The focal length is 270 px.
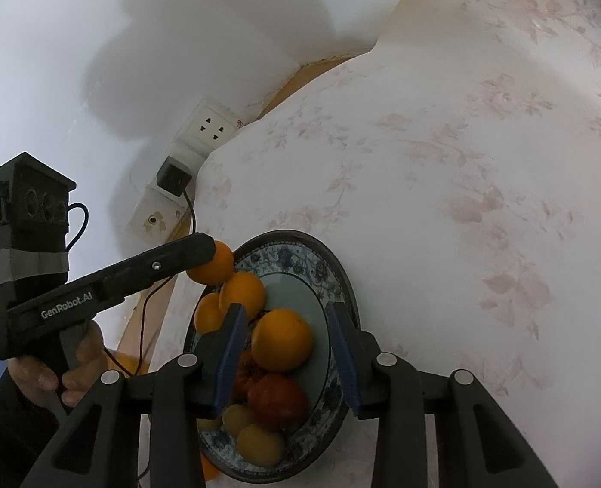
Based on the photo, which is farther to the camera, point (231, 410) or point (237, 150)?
point (237, 150)

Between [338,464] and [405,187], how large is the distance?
16.1 cm

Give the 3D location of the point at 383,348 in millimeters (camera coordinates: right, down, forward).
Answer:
(41, 52, 119)

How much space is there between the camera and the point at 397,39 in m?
0.193

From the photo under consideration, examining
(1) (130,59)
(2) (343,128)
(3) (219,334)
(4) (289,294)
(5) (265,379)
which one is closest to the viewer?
(3) (219,334)

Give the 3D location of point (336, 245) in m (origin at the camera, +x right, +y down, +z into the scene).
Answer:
(0.024, 0.001, 0.173)

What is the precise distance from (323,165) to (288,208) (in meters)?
0.048

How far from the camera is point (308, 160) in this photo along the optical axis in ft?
0.778

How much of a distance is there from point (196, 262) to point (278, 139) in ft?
0.592

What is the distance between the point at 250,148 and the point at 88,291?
0.838 feet

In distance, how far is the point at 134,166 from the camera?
1.190 ft

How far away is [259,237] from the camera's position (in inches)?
7.96

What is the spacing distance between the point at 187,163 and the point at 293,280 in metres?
0.327

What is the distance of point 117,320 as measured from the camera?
47.2 cm

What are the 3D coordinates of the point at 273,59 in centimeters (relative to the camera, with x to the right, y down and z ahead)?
(-4.3, -31.7, 37.6)

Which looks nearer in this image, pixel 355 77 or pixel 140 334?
pixel 355 77

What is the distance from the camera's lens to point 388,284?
134 millimetres

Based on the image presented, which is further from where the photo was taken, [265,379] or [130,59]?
[130,59]

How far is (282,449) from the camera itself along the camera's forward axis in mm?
109

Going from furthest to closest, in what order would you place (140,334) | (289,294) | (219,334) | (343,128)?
(140,334), (343,128), (289,294), (219,334)

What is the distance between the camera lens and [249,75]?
14.76 inches

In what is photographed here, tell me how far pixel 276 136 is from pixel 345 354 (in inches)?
9.99

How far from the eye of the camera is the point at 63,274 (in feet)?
0.463
